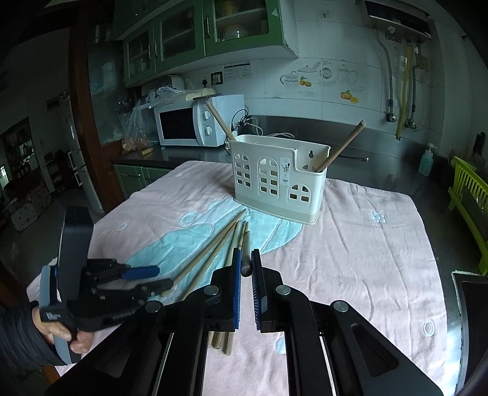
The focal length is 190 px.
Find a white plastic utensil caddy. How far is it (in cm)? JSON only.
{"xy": [277, 180], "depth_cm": 33.6}
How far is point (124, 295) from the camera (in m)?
0.154
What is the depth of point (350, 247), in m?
0.284
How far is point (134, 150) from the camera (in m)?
1.053
